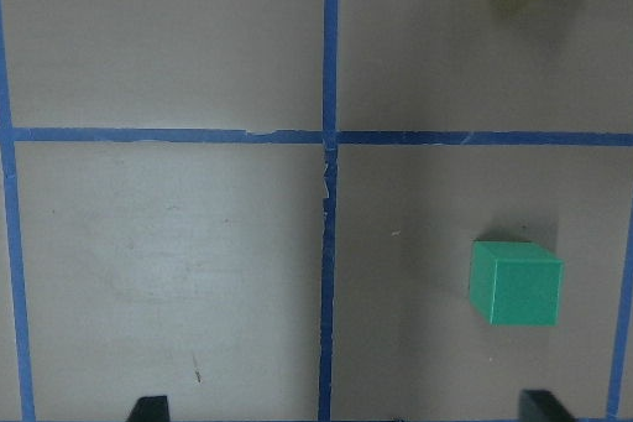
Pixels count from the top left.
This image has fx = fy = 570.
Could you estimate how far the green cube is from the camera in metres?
0.400 meters.
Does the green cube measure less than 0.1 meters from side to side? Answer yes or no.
Yes.
